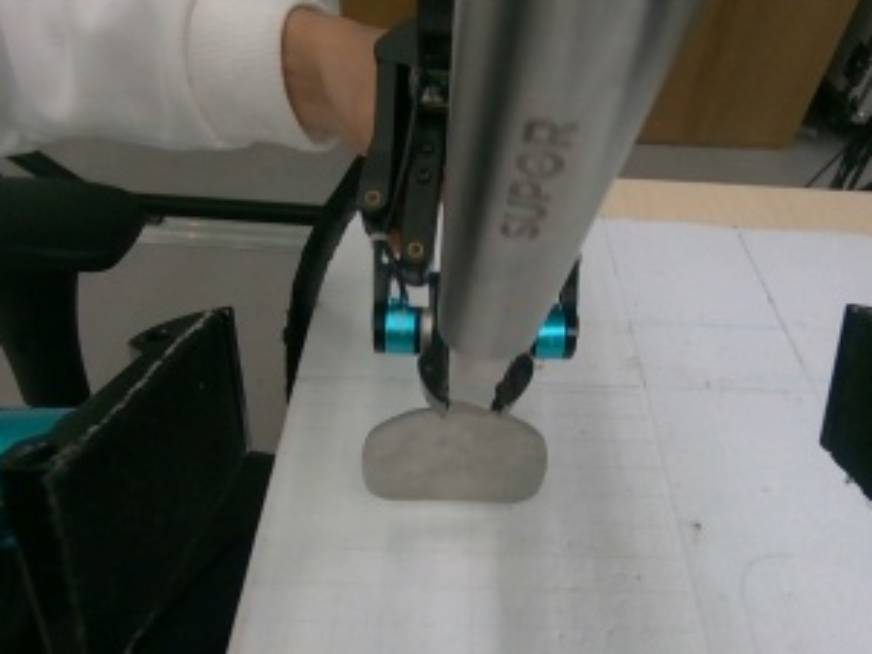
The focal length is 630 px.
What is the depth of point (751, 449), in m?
0.419
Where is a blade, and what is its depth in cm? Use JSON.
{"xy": [459, 461], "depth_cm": 29.9}
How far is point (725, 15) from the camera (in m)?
1.695
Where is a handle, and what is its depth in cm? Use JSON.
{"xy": [534, 177], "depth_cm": 9.7}
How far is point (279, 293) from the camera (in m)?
1.411
